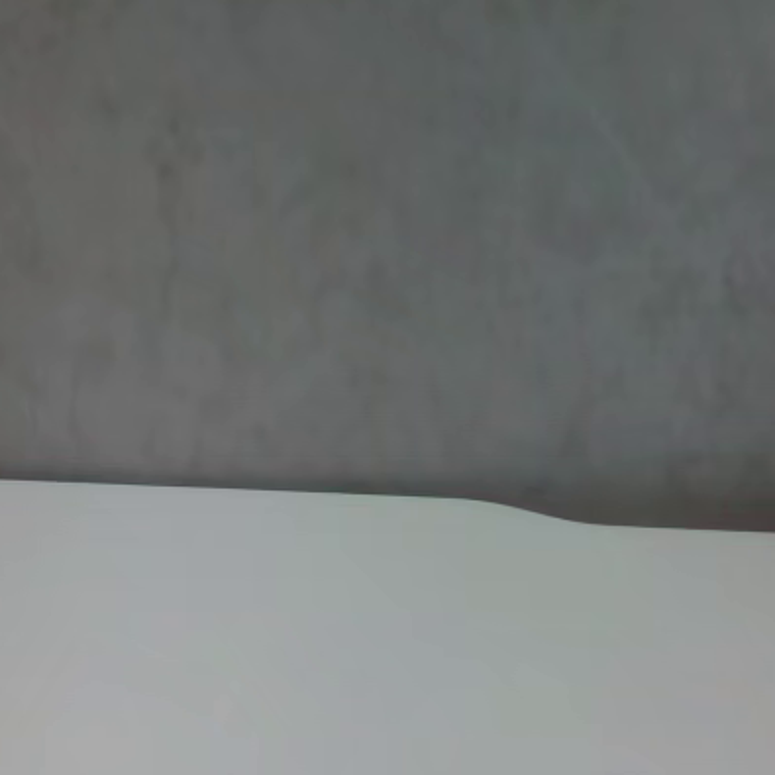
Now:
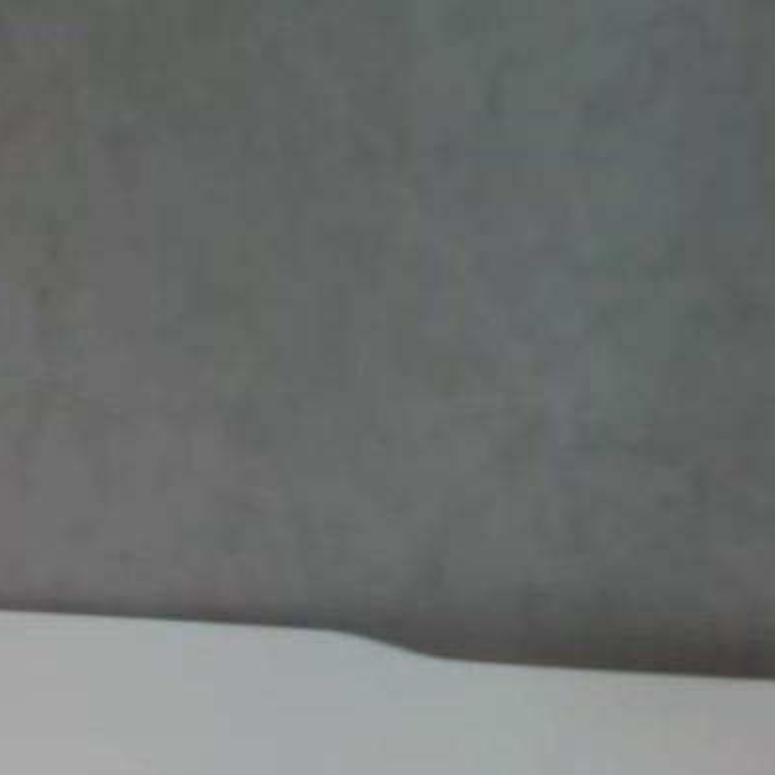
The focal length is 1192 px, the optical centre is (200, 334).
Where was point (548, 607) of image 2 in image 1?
[693, 468]
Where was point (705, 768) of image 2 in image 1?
out of view
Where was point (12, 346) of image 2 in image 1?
[138, 221]
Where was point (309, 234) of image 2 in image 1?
[440, 91]
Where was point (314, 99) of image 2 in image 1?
out of view
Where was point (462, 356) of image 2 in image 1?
[603, 213]
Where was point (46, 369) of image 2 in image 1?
[172, 244]
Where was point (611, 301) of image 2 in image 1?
[764, 148]
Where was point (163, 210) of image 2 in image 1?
[287, 74]
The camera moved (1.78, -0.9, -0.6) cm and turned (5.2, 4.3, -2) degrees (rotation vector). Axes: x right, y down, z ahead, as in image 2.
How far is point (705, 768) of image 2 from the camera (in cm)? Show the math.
Match in image 1: out of view, so can't triangulate
Depth by eye ≈ 45.5 cm
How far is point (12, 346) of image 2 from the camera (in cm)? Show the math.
Match in image 1: (138, 221)
Lens distortion: small
Without the rotation = (138, 221) rotated by (-5.2, -4.3, 2) degrees = (50, 325)
Disparity in x = 50 − 12 = 38 px
Pixels from centre = 50 − 200 = -150 px
Depth = (focal length × move right − pixels from centre × move ahead) / disparity = (1192 × 1.78 − (-150) × (-0.6)) / 38 = (2121.76 − 90) / 38 = 2031.76 / 38 = 53.5 cm
